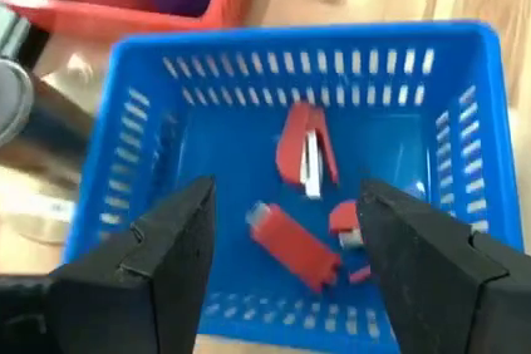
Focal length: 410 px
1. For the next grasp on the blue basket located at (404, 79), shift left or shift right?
Right
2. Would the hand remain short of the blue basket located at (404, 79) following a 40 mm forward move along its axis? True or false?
True
